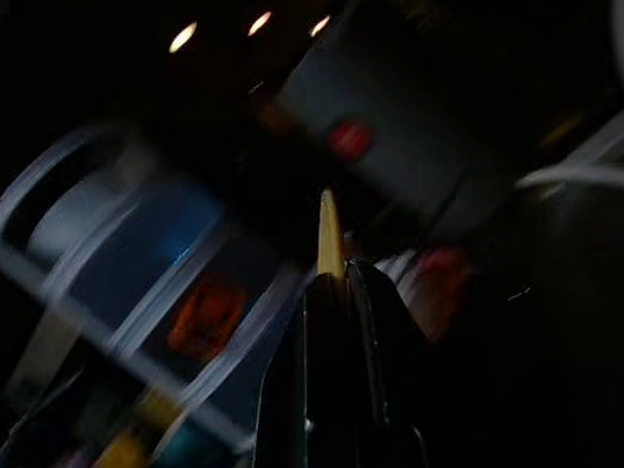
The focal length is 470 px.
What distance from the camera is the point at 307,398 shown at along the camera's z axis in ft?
0.226

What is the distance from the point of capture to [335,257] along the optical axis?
113 mm

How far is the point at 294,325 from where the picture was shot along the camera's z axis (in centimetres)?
8.4

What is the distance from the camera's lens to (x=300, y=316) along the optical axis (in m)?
0.085

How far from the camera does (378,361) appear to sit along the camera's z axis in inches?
2.85

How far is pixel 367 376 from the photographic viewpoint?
0.071 m

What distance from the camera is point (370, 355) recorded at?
0.242 feet

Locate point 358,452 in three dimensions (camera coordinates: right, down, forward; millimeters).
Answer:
(6, 29, 64)

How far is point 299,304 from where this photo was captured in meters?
0.089

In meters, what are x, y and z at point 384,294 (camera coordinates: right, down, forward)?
(0.013, 0.011, 0.089)

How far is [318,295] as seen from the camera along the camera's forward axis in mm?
92
